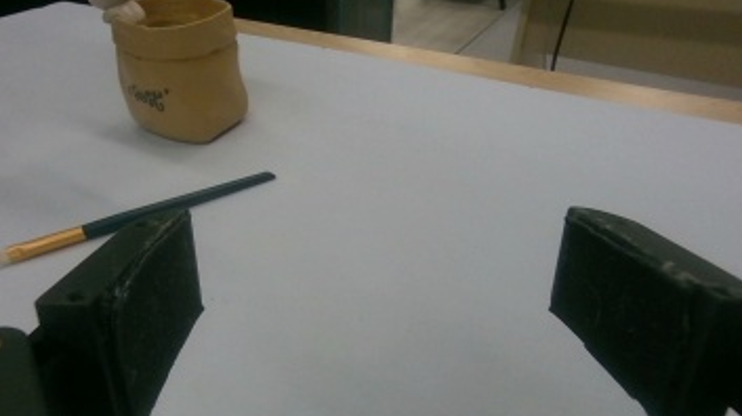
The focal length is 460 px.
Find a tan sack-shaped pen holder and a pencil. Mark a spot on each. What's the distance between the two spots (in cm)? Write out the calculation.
Tan sack-shaped pen holder: pixel (175, 47), depth: about 26.9 cm
Pencil: pixel (101, 227), depth: about 24.1 cm
Difference across the image: about 11.2 cm
Depth difference = 26.9 - 24.1 = 2.8 cm
Distance = sqrt(difference across the image^2 + depth difference^2) = sqrt(11.2^2 + 2.8^2) = 11.5 cm
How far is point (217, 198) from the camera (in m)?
0.267
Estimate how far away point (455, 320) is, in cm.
19.6
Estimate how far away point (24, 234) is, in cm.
24.5
